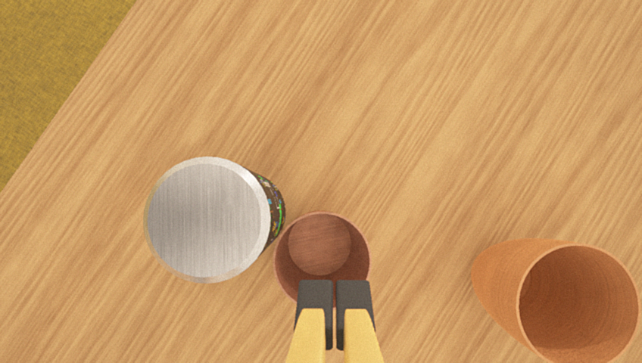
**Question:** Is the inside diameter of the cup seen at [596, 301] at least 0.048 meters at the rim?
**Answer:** yes

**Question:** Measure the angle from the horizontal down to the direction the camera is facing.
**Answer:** 87 degrees

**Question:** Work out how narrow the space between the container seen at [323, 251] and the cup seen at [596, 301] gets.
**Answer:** 0.087 meters

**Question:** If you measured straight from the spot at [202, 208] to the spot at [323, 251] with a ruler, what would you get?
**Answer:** 0.141 meters

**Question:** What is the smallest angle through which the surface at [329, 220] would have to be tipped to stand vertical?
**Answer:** 90 degrees

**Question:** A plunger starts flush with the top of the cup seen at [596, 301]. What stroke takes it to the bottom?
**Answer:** 0.090 meters

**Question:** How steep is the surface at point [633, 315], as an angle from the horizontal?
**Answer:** 90 degrees

